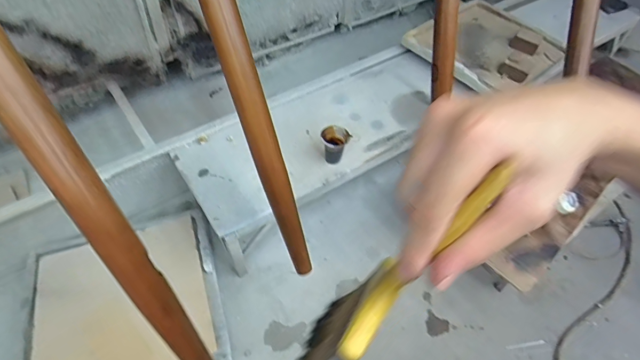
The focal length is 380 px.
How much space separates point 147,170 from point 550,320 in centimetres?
178.9

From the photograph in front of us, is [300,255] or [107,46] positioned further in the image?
[107,46]

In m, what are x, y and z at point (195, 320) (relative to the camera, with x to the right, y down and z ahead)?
(-0.452, 0.509, 1.398)

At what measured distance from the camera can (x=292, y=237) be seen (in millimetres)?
564

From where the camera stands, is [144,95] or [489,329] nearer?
[489,329]

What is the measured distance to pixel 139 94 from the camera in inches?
82.24

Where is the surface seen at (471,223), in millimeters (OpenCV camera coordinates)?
(82, 23, 206)

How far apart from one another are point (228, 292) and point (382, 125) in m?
0.971

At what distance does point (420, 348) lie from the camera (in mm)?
1483

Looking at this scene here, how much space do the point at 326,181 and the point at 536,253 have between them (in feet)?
2.715

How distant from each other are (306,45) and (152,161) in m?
1.376

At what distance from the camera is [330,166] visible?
5.153 ft

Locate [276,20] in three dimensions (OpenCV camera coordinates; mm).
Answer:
(-247, -911, 2155)

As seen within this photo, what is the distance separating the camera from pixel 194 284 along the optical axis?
1.478m

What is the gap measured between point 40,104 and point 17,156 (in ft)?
6.031

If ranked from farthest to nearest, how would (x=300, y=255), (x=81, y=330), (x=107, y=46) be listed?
(x=107, y=46), (x=81, y=330), (x=300, y=255)

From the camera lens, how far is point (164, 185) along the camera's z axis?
66.78 inches

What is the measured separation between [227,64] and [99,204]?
0.203 m

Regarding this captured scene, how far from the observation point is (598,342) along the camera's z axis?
148.5 cm

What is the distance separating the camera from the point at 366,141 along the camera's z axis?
1763 mm

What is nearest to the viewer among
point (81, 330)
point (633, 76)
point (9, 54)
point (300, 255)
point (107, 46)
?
point (9, 54)

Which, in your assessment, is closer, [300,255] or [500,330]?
[300,255]

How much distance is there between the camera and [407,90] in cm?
184.9
